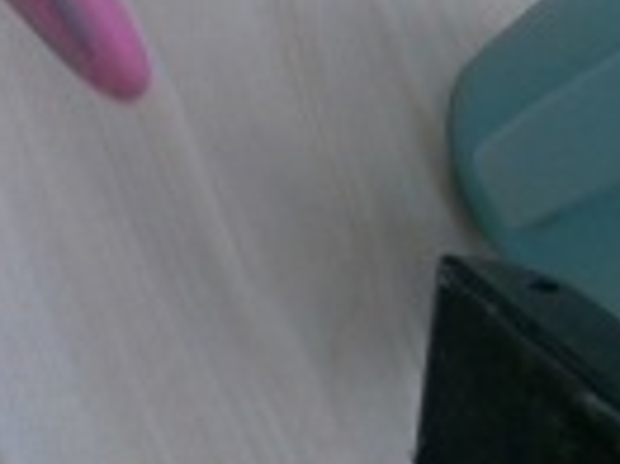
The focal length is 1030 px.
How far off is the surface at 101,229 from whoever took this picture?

0.182 metres

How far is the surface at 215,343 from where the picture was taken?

0.187 metres

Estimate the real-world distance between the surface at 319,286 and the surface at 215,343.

0.027 metres

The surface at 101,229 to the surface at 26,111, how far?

0.026 metres

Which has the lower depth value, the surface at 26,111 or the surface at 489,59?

The surface at 26,111

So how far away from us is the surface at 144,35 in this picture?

0.202 metres

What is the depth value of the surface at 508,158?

0.187 metres

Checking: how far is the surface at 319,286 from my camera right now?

0.205 metres

